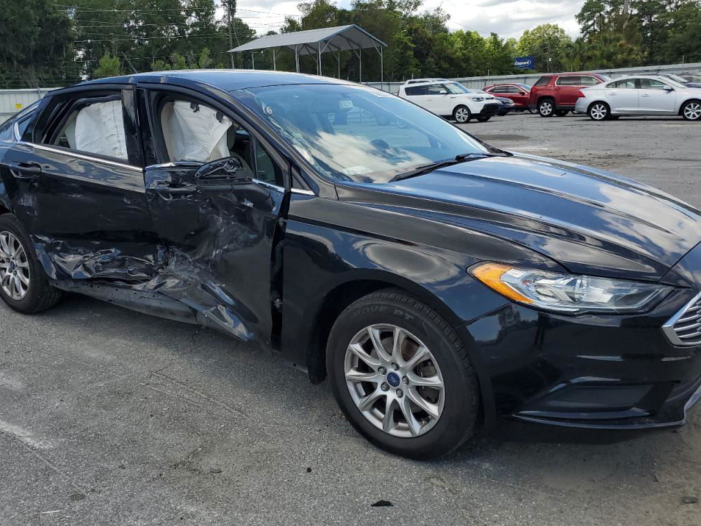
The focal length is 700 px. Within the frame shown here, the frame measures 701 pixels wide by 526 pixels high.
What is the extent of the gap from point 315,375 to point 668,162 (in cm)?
1066

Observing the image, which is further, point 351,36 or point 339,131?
point 351,36

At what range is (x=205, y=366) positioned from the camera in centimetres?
414

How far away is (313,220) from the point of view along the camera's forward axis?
3229mm

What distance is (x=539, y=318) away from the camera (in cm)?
263

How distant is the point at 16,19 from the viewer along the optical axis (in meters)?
45.2

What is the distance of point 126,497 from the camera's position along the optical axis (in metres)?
2.84

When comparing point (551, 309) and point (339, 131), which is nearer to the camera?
point (551, 309)

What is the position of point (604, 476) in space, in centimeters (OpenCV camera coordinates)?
(108, 90, 298)

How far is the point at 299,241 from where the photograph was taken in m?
3.26

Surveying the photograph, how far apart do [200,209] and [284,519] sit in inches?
68.0

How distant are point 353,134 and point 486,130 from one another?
62.2ft

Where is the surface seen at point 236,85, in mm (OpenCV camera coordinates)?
(-641, -998, 3890)

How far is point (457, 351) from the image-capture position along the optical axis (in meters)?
2.79

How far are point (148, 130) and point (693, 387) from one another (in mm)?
3131

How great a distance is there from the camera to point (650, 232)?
2.95 m

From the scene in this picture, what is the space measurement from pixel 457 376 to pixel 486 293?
1.18 feet

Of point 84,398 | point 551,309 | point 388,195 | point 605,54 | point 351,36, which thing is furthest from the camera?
point 605,54

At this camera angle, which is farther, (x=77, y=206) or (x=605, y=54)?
(x=605, y=54)

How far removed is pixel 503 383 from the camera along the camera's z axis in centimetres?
272

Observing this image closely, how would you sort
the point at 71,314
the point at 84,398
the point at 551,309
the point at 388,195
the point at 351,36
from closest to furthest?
1. the point at 551,309
2. the point at 388,195
3. the point at 84,398
4. the point at 71,314
5. the point at 351,36

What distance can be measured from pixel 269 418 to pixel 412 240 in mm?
1254

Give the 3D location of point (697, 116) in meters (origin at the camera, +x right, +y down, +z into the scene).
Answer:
(10.93, -4.60, 22.03)
